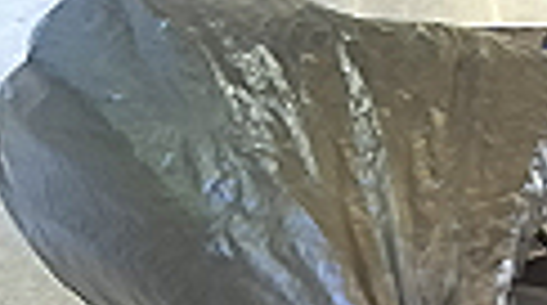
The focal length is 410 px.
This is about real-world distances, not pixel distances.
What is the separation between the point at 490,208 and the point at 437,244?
26 mm

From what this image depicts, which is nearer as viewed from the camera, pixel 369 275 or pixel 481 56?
pixel 369 275

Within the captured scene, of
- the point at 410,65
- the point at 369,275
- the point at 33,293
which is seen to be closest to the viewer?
the point at 369,275

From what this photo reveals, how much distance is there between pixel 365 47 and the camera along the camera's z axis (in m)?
0.15

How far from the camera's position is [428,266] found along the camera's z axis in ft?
0.39

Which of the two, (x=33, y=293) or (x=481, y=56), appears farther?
(x=33, y=293)

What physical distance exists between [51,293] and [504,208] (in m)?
0.66

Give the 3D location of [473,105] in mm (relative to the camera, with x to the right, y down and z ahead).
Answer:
(74, -18, 150)

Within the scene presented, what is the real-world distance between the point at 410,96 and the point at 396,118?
12 mm

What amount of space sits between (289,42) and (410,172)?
0.221 feet

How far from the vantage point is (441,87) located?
0.498 ft

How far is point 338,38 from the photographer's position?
0.16m

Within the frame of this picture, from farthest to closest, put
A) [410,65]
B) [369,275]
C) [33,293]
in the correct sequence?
[33,293] → [410,65] → [369,275]

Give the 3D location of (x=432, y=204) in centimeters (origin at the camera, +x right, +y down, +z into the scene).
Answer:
(5.1, 1.7, 12.7)

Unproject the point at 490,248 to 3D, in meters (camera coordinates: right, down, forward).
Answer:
(0.070, 0.031, 0.126)

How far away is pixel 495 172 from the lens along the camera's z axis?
0.14 m

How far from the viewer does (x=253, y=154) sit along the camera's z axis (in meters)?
0.14

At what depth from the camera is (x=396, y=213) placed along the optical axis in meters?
0.13

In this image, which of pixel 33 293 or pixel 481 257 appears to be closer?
pixel 481 257

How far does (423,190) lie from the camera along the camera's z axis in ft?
0.43

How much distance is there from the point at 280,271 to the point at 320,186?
0.097ft

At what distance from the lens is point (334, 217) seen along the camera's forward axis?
0.12 metres

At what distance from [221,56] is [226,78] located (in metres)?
0.01
